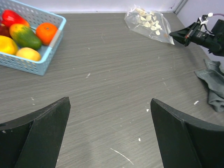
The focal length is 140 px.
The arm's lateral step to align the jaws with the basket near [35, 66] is 21.7 centimeters to the left.
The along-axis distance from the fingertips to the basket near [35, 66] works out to 20.2 centimeters.
